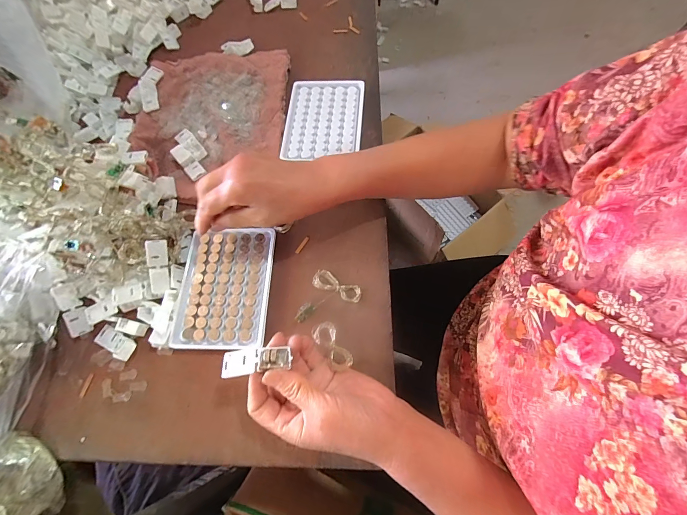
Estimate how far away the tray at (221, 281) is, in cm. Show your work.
Endpoints: (224, 229), (224, 350)
Physical size: about 12.7 cm
Size in pixels = 350 - 229 = 121 px
Focal length: about 320 px
Distance from the camera = focal length * physical size / size in pixels = 320 * 12.7 / 121 = 33.6 cm
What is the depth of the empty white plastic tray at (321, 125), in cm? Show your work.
Endpoints: (285, 121), (362, 120)
Physical size: about 9.9 cm
Size in pixels = sqrt((362 - 285)^2 + (121 - 120)^2) = 77 px
Distance from the camera = focal length * physical size / size in pixels = 320 * 9.9 / 77 = 41.1 cm
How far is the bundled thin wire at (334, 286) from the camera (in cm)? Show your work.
Endpoints: (313, 276), (361, 297)
Physical size: about 5.4 cm
Size in pixels = sqrt((361 - 313)^2 + (297 - 276)^2) = 52 px
Distance from the camera = focal length * physical size / size in pixels = 320 * 5.4 / 52 = 33.2 cm
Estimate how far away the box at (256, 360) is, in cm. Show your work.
Endpoints: (221, 367), (292, 356)
Physical size: about 5.7 cm
Size in pixels = sqrt((292 - 221)^2 + (367 - 356)^2) = 72 px
Distance from the camera = focal length * physical size / size in pixels = 320 * 5.7 / 72 = 25.3 cm
